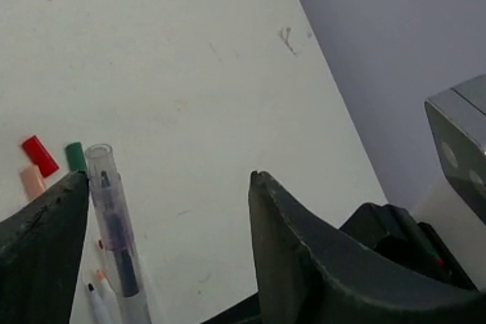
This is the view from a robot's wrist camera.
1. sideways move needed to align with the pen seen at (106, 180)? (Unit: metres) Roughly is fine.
left by 0.02
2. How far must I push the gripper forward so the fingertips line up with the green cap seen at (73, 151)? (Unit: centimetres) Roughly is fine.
14
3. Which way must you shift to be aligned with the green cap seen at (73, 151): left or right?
left
